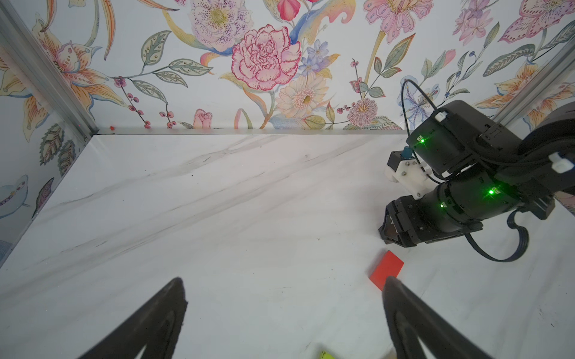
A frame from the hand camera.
### From where the camera stands, is the spot at pixel (419, 286) or the spot at pixel (393, 288) closer?
The spot at pixel (393, 288) is nearer the lens.

### From where this photo was taken, how far away is the red block located at (386, 268)?
Depth: 337 mm.

### What depth would a depth sensor at the camera report for the spot at pixel (78, 324)?
268 mm, roughly.

### How far do you reckon the spot at pixel (177, 302) is from the red block located at (386, 268)?
My estimate is 343 mm.

### Range to the spot at pixel (402, 175)?
Looks like 343 mm.

### Which has more distance from the camera: the spot at pixel (208, 297) or the spot at pixel (177, 302)?
My answer is the spot at pixel (208, 297).

